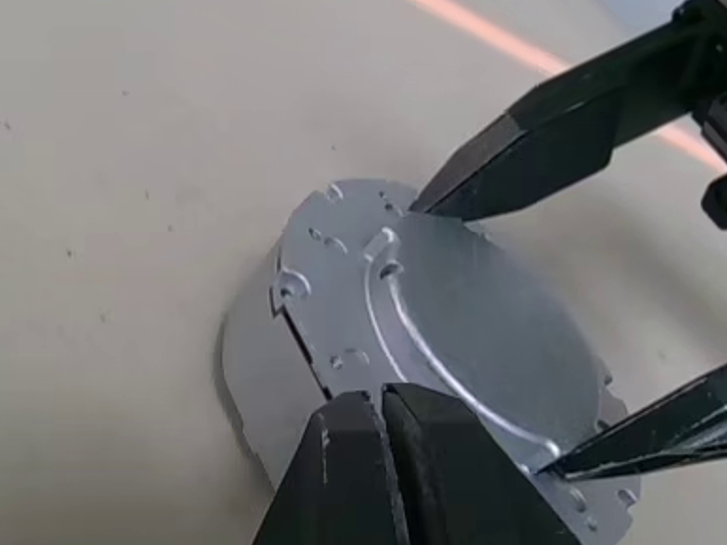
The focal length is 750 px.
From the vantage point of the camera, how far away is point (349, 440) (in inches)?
3.13

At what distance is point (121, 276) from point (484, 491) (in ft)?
0.382

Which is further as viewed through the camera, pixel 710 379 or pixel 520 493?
pixel 710 379

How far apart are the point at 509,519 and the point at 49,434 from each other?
9.7 cm

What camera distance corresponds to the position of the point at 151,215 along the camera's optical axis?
7.16 inches

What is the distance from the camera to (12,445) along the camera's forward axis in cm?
12.8

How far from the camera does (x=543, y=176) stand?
17.7 centimetres

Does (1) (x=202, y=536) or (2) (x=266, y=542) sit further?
(1) (x=202, y=536)

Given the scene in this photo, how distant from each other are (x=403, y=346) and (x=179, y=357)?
0.176ft

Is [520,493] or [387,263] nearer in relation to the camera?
[520,493]

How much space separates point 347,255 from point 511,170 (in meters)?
0.047

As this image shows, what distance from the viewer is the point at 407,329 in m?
0.138

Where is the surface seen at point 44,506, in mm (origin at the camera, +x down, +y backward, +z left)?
(41, -124, 56)

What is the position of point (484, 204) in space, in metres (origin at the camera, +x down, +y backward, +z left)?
(-0.015, -0.173, -0.027)

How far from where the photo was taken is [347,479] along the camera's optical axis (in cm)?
7.3

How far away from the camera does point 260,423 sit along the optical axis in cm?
13.5

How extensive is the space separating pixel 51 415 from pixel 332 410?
74 millimetres

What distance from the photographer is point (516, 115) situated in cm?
16.6

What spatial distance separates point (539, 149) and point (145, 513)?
0.368ft

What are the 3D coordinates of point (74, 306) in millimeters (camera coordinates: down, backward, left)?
(7, -153, 61)

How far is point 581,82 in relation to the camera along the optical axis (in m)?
0.167
